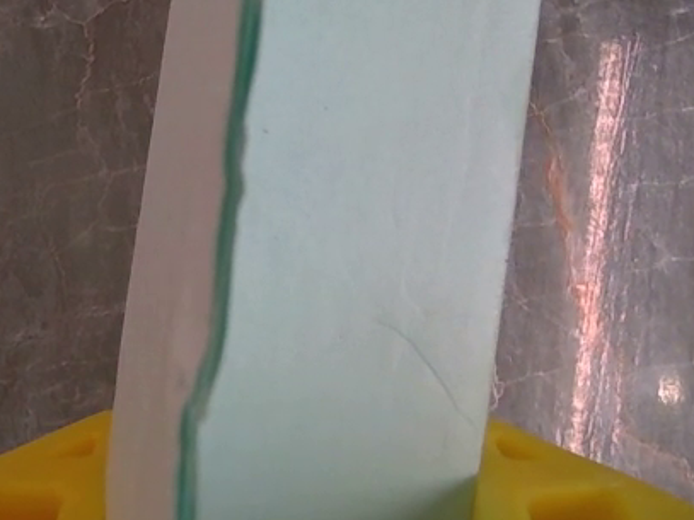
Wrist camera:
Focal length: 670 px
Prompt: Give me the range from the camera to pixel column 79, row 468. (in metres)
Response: Maybe 0.076 m.

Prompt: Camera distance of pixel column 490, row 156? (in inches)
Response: I'd say 3.0 in.

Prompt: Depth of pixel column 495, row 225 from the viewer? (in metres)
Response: I'd say 0.076 m.

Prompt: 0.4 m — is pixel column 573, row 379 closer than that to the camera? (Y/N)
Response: Y

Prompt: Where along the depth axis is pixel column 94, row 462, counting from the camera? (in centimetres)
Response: About 7.7 cm from the camera.

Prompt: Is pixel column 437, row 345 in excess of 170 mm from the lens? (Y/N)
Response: N

